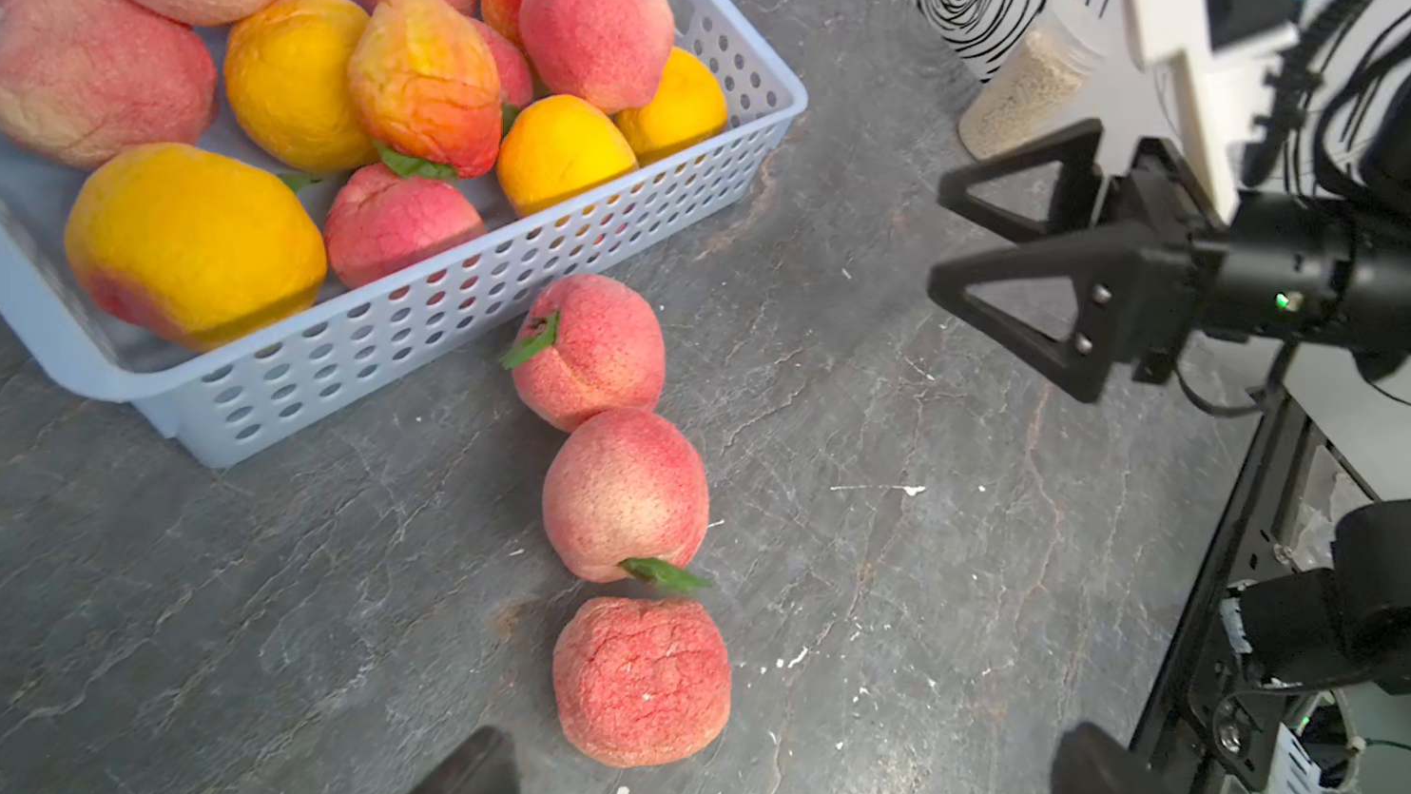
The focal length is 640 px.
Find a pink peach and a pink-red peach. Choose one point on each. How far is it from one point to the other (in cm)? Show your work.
Pink peach: at (627, 501), depth ≈ 24.1 cm
Pink-red peach: at (87, 78), depth ≈ 23.4 cm
Offset across the image ≈ 24.4 cm
Depth offset = 24.1 - 23.4 = 0.7 cm
Total distance = √(offset across the image² + depth offset²) = √(24.4² + 0.7²) = 24.4 cm
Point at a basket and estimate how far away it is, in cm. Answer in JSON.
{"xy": [87, 355], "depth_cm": 17.8}
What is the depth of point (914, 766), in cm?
31.7
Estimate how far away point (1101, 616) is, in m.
0.414
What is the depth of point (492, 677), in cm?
25.7
